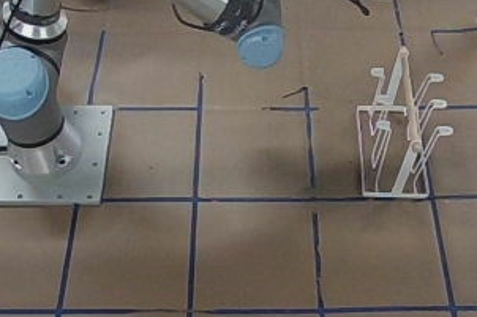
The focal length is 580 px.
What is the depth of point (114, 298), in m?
1.077
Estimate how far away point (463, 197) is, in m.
1.178
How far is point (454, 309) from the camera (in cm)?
105.7
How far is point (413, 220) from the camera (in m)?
1.150
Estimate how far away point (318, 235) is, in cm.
114.1
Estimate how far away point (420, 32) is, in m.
1.406
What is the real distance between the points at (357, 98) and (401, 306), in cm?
49.9
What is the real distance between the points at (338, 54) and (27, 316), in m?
0.900
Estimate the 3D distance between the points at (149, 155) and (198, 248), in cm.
25.1
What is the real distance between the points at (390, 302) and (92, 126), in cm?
72.2
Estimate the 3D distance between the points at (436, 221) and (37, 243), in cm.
78.3
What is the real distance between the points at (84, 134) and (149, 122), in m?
0.141
